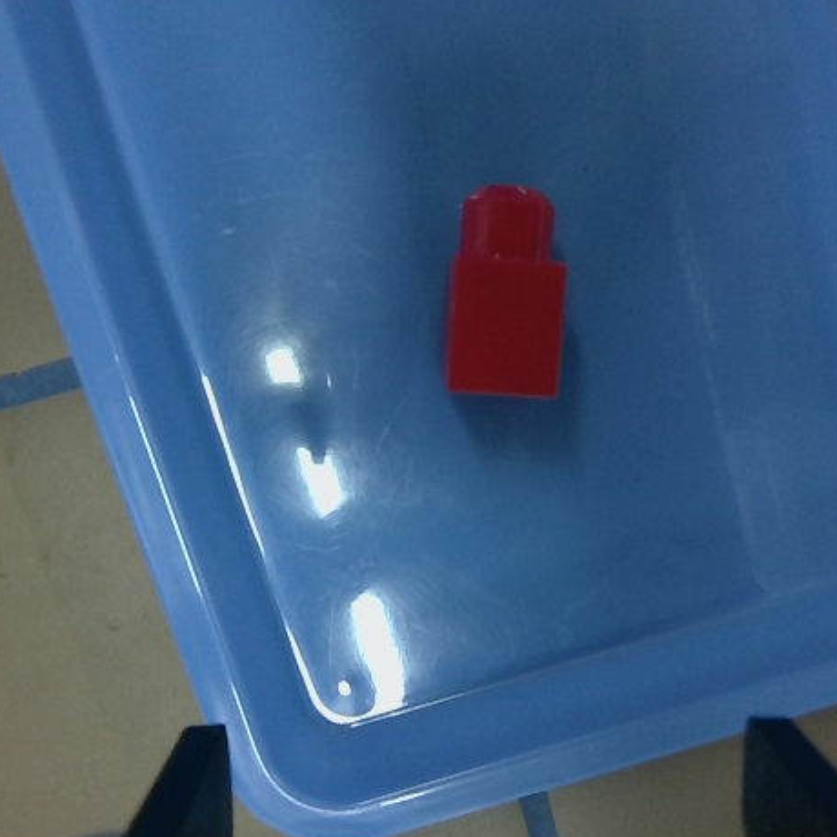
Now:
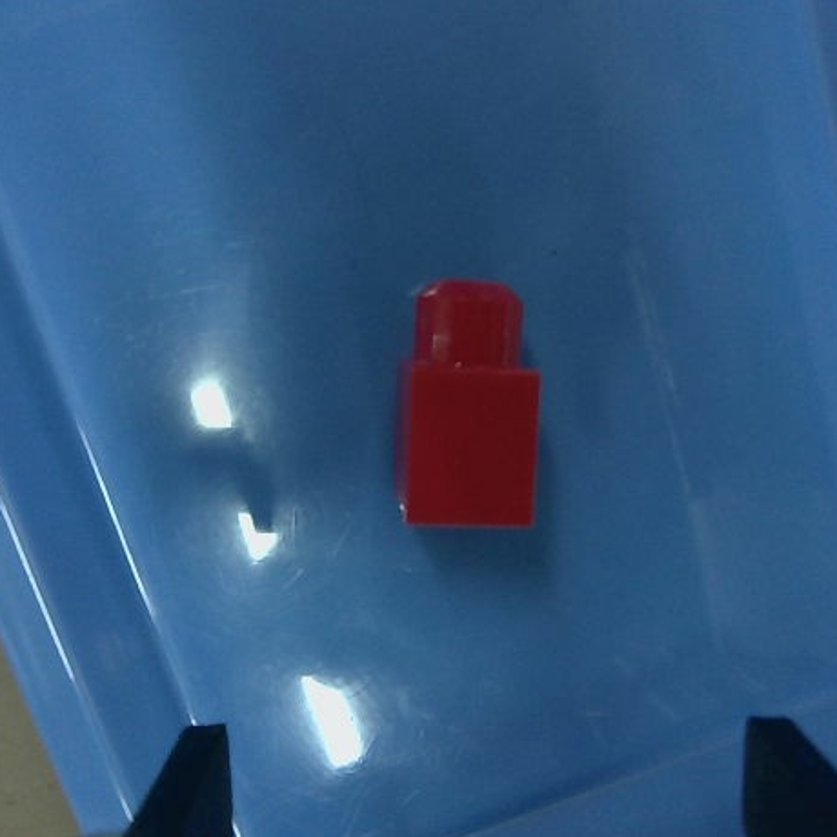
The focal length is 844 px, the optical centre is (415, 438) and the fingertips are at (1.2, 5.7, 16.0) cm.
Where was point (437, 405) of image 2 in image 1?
[477, 288]
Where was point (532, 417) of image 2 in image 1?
[558, 302]
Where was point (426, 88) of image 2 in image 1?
[481, 23]
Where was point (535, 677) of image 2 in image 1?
[563, 543]
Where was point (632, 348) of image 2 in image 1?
[658, 254]
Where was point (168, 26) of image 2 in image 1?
out of view
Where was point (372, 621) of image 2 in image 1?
[421, 489]
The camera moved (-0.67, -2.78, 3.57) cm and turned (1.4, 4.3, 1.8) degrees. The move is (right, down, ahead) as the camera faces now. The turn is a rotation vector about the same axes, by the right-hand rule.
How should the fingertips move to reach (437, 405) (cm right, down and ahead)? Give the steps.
Match in image 1: (477, 288)
Lens distortion: small
With the camera's turn undone = (477, 288) rotated by (-1.4, -4.3, -1.8) degrees = (409, 309)
Shift in y = 309 - 405 = -96 px
Pixels from centre = 309 - 438 = -129 px
Depth = (focal length · move down - pixels from centre · move ahead) / shift = (844 · (-2.78) - (-129) · 3.57) / (-96) = (-2346.32 - (-460.53)) / (-96) = -1885.79 / (-96) = 19.6 cm
Right of the camera = (x - centre x) · depth / focal length = (437 - 415) · 19.6 / 844 = 0.5 cm
Down from the camera = (y - centre y) · depth / focal length = (405 - 438) · 19.6 / 844 = -0.8 cm
Offset = (right, down, depth) - fingertips = (0.5, -0.8, 19.6) - (1.2, 5.7, 16.0) = (-0.7, -6.5, 3.6) cm
Is that point where the fingertips would close? no
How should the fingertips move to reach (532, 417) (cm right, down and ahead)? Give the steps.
Match in image 1: (558, 302)
Lens distortion: small
With the camera's turn undone = (558, 302) rotated by (-1.4, -4.3, -1.8) degrees = (489, 321)
Shift in y = 321 - 417 = -96 px
Pixels from centre = 321 - 438 = -117 px
Depth = (focal length · move down - pixels from centre · move ahead) / shift = (844 · (-2.78) - (-117) · 3.57) / (-96) = (-2346.32 - (-417.69)) / (-96) = -1928.63 / (-96) = 20.1 cm
Right of the camera = (x - centre x) · depth / focal length = (532 - 415) · 20.1 / 844 = 2.8 cm
Down from the camera = (y - centre y) · depth / focal length = (417 - 438) · 20.1 / 844 = -0.5 cm
Offset = (right, down, depth) - fingertips = (2.8, -0.5, 20.1) - (1.2, 5.7, 16.0) = (1.6, -6.2, 4.1) cm
Is that point where the fingertips would close? no
